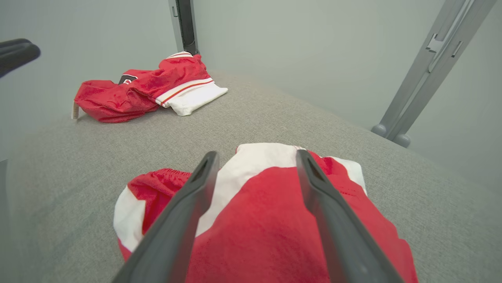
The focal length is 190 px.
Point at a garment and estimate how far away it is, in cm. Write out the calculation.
Position in the image: (178, 87)
Endpoints: (88, 113), (209, 75)
Span in the image = √((209 - 88)² + (113 - 75)²) = 127 px
Physical span ≈ 24.5 cm
Depth = focal length × physical span / span in the image = 190 × 24.5 / 127 = 36.7 cm
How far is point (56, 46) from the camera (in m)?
0.548
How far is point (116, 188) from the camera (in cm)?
23.4
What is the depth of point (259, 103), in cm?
38.7
